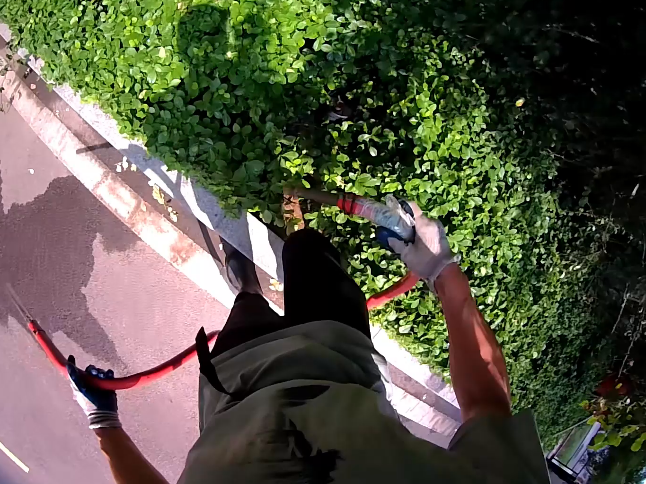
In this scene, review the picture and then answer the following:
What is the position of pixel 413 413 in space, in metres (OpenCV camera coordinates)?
(0.584, 1.055, 1.519)

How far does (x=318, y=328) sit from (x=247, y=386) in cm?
16.6

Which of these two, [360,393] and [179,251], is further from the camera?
[179,251]

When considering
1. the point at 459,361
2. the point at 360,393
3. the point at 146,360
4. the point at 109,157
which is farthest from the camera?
the point at 146,360

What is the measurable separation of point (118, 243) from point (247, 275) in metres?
0.623

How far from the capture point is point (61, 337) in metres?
0.987

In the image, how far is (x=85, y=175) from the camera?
3.231 ft

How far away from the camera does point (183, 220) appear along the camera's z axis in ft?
3.759

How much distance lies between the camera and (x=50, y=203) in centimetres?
92.9

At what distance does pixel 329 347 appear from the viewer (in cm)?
46.8

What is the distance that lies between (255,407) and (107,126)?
48.33 inches

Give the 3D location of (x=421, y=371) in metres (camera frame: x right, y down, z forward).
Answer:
(0.547, 0.696, 1.405)

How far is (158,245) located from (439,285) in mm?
1144

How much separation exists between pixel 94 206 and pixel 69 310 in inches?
21.53

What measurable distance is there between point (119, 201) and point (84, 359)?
86.3 centimetres

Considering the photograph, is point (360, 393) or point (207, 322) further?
point (207, 322)

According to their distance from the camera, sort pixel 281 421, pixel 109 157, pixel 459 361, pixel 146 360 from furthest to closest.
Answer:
1. pixel 146 360
2. pixel 109 157
3. pixel 459 361
4. pixel 281 421

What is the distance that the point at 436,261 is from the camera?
40.6 centimetres

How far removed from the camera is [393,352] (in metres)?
1.297

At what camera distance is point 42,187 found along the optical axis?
35.62 inches

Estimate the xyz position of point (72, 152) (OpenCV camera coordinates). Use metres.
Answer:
(-1.167, -0.435, 0.944)

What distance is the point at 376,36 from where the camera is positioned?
809mm

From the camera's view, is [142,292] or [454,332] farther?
[142,292]
